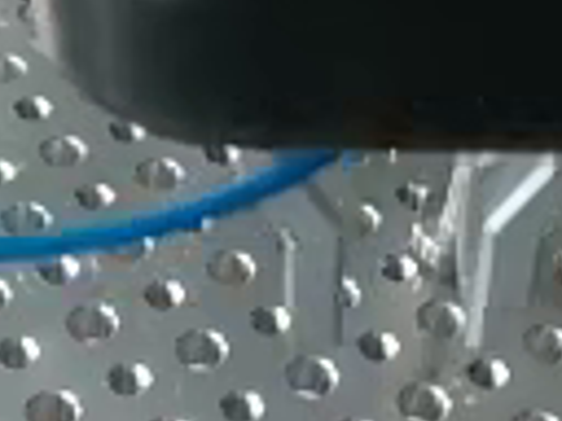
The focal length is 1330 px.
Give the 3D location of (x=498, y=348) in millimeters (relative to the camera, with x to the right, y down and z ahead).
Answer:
(39, 25, 239)

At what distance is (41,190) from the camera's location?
25.8 centimetres

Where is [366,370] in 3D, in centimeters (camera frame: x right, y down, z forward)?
(1.5, 2.8, 23.4)

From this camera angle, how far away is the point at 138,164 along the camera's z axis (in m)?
0.265

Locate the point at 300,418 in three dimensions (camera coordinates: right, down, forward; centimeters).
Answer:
(0.3, 3.5, 22.5)

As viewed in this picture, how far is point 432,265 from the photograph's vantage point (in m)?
0.251

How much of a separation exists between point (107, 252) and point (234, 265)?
2.4 cm

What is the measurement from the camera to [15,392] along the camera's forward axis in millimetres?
224

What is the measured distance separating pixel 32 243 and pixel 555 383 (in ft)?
0.320

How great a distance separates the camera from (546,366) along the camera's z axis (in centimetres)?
23.8

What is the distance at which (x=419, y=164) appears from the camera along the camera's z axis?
271 millimetres

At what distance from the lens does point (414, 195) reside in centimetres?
26.5

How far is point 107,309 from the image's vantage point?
23.9 centimetres

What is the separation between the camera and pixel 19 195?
0.840 ft
